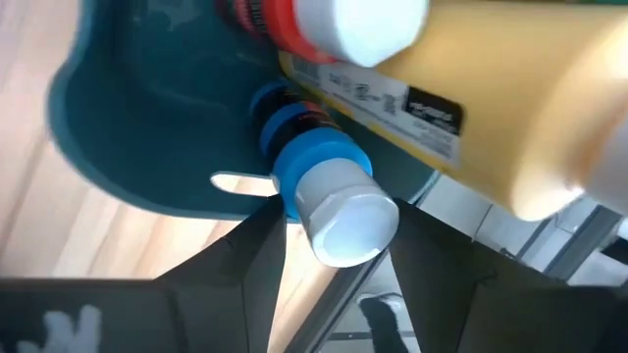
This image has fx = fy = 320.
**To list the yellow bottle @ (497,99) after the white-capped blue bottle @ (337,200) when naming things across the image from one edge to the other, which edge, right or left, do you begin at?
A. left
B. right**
A.

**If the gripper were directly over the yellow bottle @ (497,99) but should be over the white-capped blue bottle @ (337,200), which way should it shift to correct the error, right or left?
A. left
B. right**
A.

